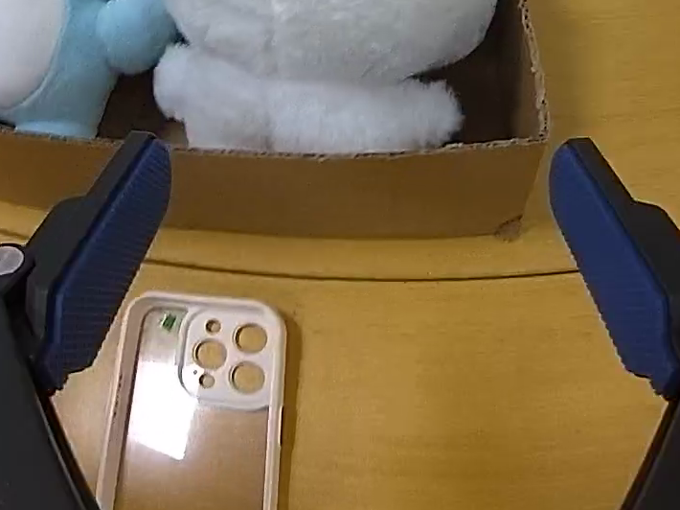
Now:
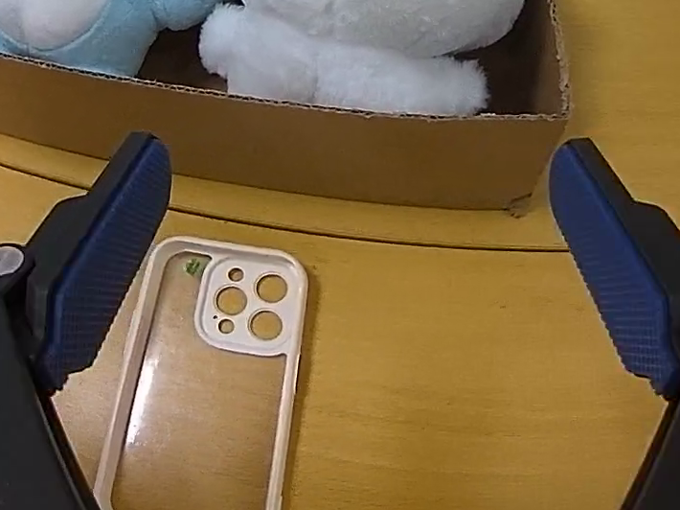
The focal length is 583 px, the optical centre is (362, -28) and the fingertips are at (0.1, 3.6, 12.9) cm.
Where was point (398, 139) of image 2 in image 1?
[367, 173]
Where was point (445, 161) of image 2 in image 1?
[422, 190]
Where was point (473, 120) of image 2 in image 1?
[439, 152]
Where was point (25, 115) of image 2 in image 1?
out of view
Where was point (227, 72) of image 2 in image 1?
[183, 116]
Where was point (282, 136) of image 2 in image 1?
[244, 179]
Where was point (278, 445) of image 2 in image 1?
[267, 499]
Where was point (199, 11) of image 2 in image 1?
[151, 53]
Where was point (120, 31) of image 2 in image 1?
[72, 82]
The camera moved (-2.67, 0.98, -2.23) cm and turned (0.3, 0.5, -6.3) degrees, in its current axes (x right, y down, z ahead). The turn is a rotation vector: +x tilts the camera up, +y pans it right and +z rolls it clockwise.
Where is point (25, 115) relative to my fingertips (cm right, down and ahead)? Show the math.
Match in image 1: out of view, so can't triangulate
Depth by eye ~ 26.3 cm
Right of the camera ~ -17.7 cm
Down from the camera ~ 7.5 cm
From the fingertips = (right, down, depth) - fingertips = (-17.7, 7.5, 26.3) - (0.1, 3.6, 12.9) = (-17.8, 3.9, 13.4) cm
Between the fingers? no
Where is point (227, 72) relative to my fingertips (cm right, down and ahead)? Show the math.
Match in image 1: (183, 116)
Lens distortion: too large to triangulate
Depth by eye ~ 28.2 cm
Right of the camera ~ -6.7 cm
Down from the camera ~ 5.0 cm
From the fingertips = (right, down, depth) - fingertips = (-6.7, 5.0, 28.2) - (0.1, 3.6, 12.9) = (-6.8, 1.4, 15.3) cm
Between the fingers? no
